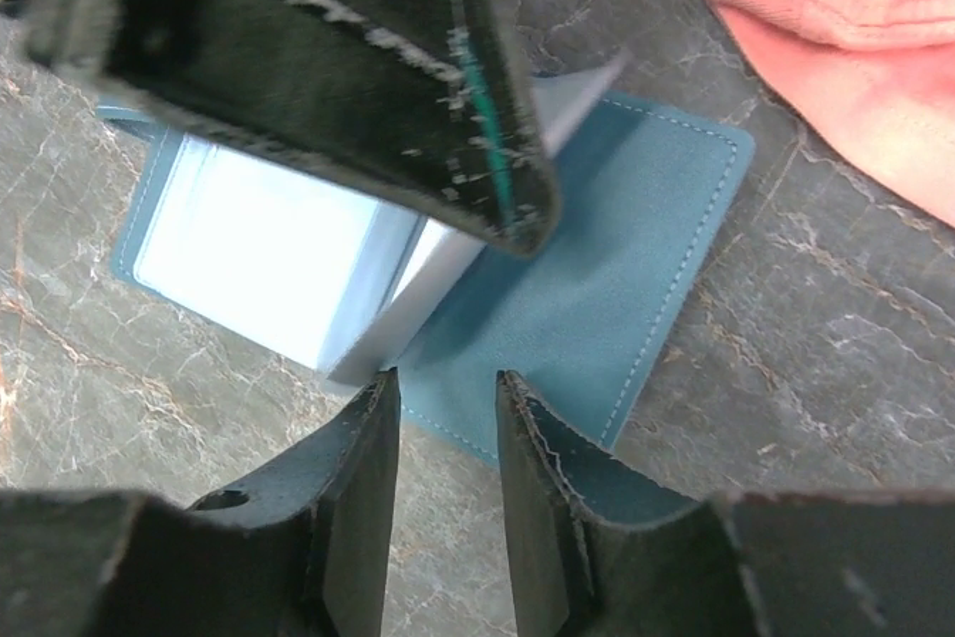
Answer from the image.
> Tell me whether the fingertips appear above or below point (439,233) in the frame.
The fingertips appear below point (439,233) in the frame.
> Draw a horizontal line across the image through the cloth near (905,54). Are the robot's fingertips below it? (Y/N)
Y.
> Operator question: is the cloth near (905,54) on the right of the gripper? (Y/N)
Y
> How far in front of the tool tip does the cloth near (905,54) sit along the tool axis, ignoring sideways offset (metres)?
The fingertips would come level with the cloth near (905,54) after a forward move of 0.067 metres.
